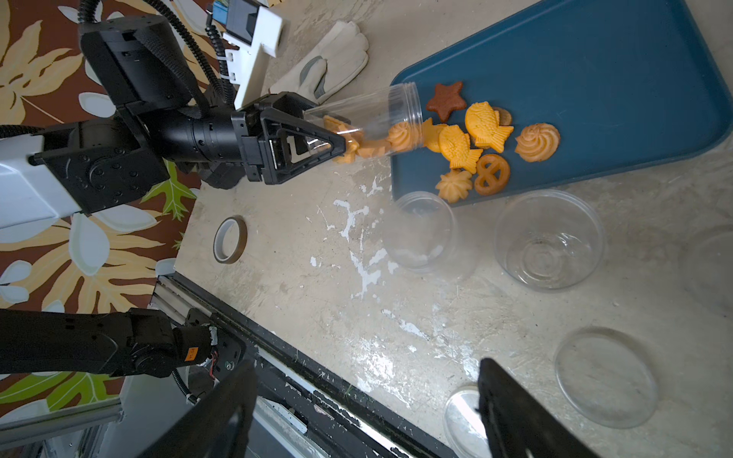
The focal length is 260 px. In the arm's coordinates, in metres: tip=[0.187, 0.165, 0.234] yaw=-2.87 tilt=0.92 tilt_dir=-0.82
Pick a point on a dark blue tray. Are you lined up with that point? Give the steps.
Dark blue tray: pixel (607, 69)
Where the gripper would land, going straight down: (472, 339)
Error right in the image ~ 0.164 m
Error up in the image ~ 0.252 m
Image right, in the arm's axes = (cos(yaw), sin(yaw)) = (cos(-2.87), sin(-2.87)) = (-0.963, -0.268)
Image up, in the arm's axes = (-sin(yaw), cos(yaw)) = (0.268, -0.963)
Move = error right * image right + error up * image up = 0.164 * (-0.963, -0.268) + 0.252 * (0.268, -0.963) = (-0.090, -0.287) m
New position = tip + move = (0.187, 0.165) + (-0.090, -0.287) = (0.097, -0.122) m
Distance to move = sqrt((-0.090)**2 + (-0.287)**2) = 0.301 m
Lined up (within 0.02 m)? 0.301 >= 0.02, so no
